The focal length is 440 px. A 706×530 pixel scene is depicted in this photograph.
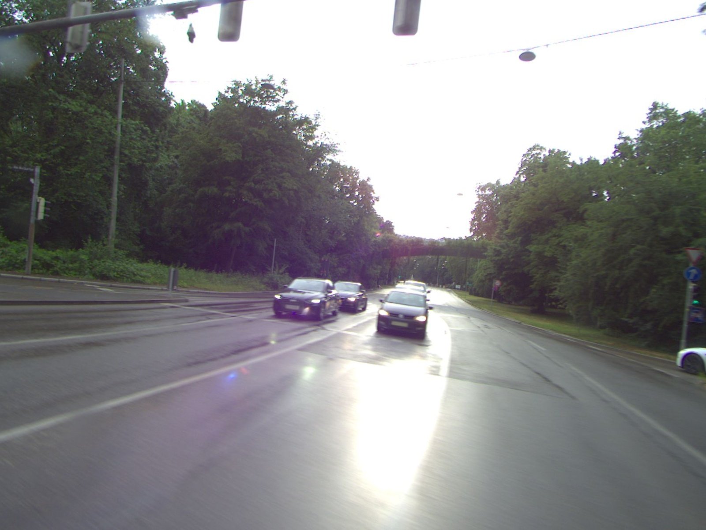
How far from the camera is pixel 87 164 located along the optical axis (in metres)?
22.2

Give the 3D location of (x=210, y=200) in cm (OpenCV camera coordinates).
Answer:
(-1207, -520, 3638)

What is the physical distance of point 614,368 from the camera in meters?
13.3

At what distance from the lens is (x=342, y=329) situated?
1365 centimetres

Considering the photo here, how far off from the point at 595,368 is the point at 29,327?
14.0 meters

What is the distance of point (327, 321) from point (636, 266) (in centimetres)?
1579

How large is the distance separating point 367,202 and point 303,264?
19527 mm

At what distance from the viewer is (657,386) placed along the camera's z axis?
430 inches

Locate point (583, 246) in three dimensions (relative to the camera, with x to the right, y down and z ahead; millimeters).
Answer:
(14419, -1077, 28046)

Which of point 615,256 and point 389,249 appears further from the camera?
point 389,249

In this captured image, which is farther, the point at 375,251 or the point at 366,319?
the point at 375,251

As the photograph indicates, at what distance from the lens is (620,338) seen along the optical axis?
27.7 m

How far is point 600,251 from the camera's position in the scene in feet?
89.9

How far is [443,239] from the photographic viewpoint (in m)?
68.2

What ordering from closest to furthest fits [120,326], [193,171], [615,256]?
[120,326] < [615,256] < [193,171]

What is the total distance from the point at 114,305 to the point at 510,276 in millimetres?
42101

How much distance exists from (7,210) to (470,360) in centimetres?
2358

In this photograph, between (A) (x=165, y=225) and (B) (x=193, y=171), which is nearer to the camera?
(B) (x=193, y=171)

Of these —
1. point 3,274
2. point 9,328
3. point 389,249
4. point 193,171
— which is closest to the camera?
point 9,328

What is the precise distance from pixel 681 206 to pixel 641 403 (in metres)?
18.4

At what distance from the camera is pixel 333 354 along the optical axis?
9.22 m

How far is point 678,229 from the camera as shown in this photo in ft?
65.9

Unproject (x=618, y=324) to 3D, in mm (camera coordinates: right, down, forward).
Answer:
(17101, 3715, 28864)
